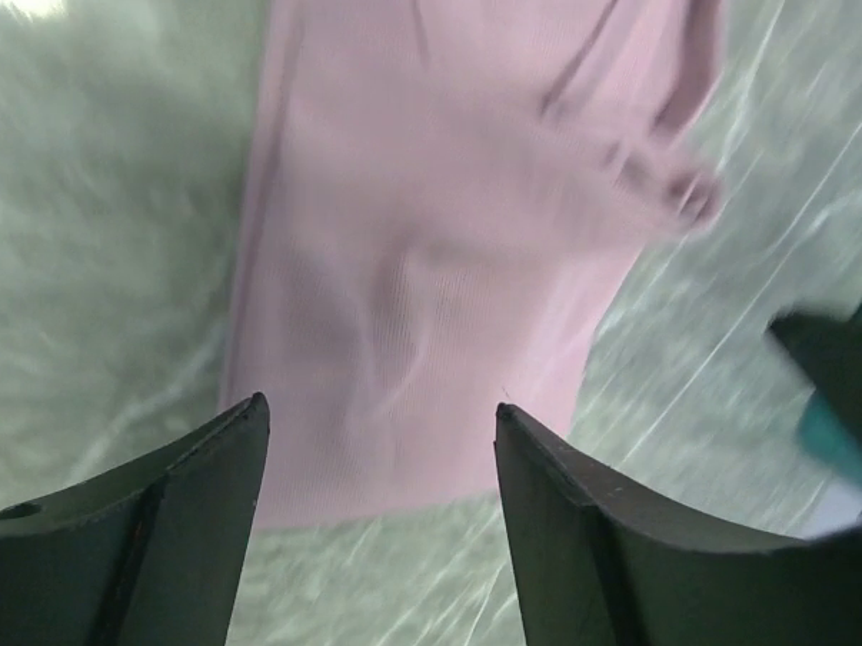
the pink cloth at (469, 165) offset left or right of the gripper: right: 0.031 m
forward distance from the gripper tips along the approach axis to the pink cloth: 0.117 m
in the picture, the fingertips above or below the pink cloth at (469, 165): below
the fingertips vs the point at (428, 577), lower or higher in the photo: higher
